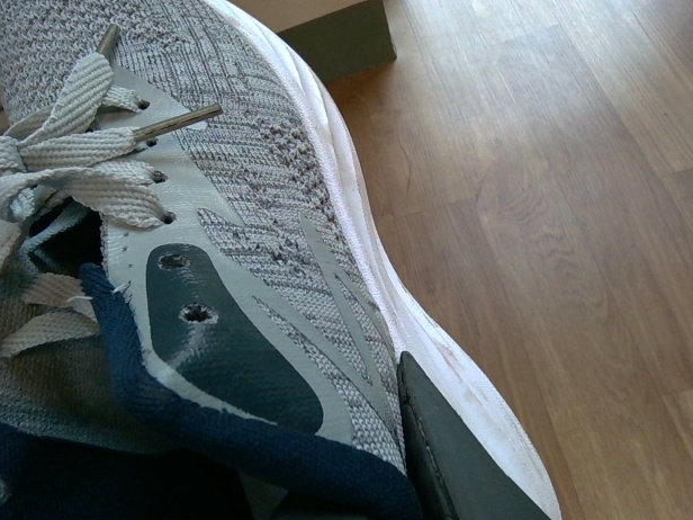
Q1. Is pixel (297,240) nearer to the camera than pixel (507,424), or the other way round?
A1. pixel (297,240)

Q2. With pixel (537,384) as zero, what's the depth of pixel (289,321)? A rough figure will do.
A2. -41 centimetres

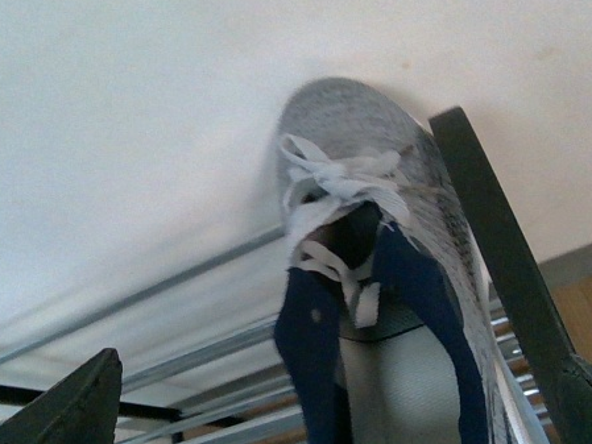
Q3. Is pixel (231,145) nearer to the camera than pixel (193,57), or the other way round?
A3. pixel (193,57)

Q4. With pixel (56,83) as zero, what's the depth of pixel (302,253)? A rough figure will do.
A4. -7 centimetres

